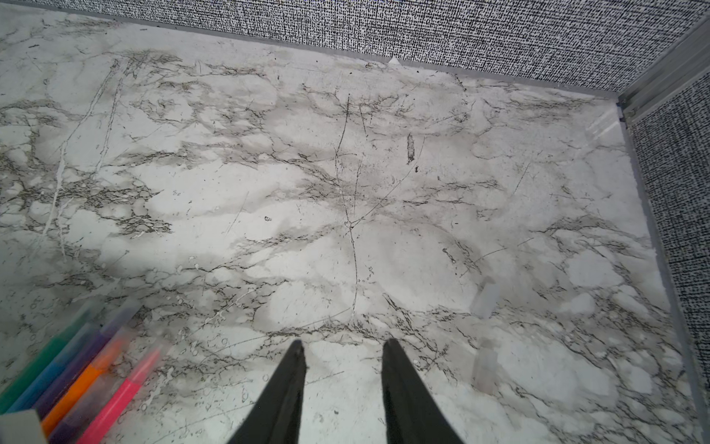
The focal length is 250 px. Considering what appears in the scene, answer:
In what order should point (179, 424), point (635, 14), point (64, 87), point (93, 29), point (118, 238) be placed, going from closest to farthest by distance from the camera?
1. point (179, 424)
2. point (118, 238)
3. point (635, 14)
4. point (64, 87)
5. point (93, 29)

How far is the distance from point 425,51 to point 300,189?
30.4 cm

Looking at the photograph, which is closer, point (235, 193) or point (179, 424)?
point (179, 424)

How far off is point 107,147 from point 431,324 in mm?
458

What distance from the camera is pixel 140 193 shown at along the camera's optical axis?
308 millimetres

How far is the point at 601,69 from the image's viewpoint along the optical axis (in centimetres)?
37.3

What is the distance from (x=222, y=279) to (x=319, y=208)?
0.425 ft

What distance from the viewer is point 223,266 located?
27.5 centimetres

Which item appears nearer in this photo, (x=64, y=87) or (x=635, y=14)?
(x=635, y=14)

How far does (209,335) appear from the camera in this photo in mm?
250

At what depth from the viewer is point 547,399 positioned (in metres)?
0.231

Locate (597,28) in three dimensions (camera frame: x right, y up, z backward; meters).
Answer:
(0.343, 0.237, -0.336)

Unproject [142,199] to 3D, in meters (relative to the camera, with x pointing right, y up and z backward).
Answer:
(-0.250, 0.018, -0.305)

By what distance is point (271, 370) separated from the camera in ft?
0.784

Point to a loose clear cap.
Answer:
(484, 296)

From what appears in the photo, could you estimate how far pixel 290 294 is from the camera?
0.867ft

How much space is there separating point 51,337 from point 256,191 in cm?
24.2

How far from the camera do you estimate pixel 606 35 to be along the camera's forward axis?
340mm
